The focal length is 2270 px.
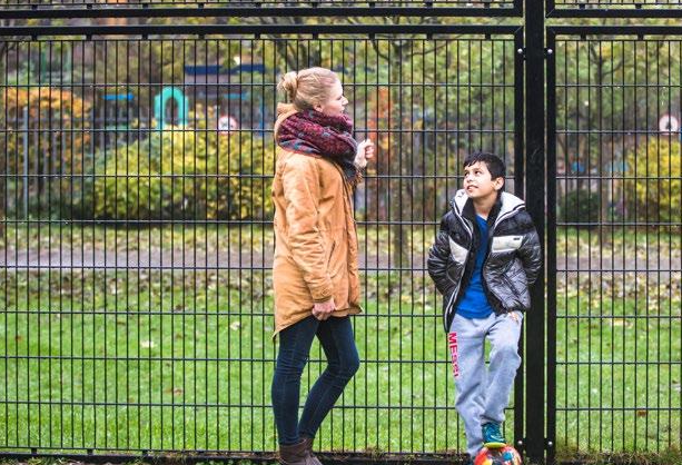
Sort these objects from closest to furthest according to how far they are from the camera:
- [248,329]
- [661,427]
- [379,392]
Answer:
[661,427], [379,392], [248,329]

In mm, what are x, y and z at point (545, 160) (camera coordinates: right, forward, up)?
(983, 10899, 344)

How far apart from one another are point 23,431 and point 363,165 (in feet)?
13.8

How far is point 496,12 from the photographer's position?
10948 mm

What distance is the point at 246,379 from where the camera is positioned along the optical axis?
57.3ft

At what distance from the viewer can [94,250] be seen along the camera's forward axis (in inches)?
451

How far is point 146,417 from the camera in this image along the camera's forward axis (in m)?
14.6

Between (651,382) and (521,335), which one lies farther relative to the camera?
(651,382)

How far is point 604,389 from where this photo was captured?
16.6m

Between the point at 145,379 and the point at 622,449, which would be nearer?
the point at 622,449

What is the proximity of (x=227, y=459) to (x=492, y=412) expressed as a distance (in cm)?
173

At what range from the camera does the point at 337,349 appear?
33.9 feet

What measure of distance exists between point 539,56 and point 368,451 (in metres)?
2.16

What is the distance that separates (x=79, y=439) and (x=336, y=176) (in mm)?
3544

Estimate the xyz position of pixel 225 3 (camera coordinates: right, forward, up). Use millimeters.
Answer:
(-571, 11206, 1128)

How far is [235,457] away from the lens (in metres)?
11.3

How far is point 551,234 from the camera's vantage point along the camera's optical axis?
1088 cm

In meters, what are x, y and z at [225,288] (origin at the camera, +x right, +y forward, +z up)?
(-1.31, 25.62, -0.63)

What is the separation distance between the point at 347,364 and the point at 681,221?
1.87 meters

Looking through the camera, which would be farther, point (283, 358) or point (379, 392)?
point (379, 392)

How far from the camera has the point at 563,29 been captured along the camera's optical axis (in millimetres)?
10768

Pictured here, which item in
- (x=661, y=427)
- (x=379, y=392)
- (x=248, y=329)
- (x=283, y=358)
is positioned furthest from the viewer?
(x=248, y=329)

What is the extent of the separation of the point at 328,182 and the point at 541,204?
4.22 ft
